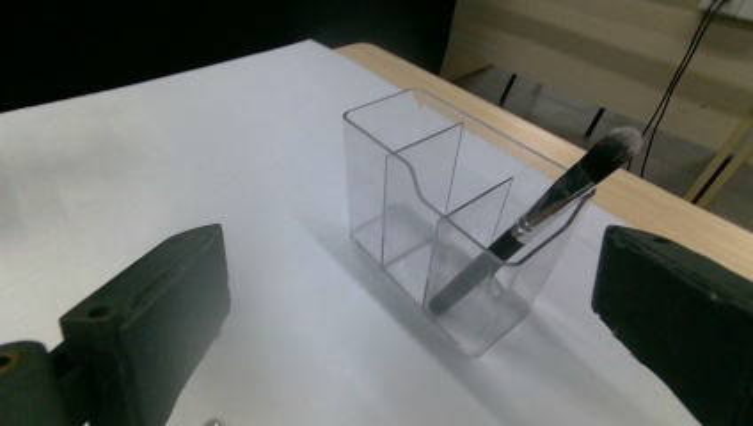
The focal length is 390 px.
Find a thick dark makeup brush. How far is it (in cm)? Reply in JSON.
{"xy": [620, 142], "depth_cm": 16.1}
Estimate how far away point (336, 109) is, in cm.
42.6
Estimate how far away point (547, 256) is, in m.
0.185
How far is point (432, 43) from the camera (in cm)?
124.8
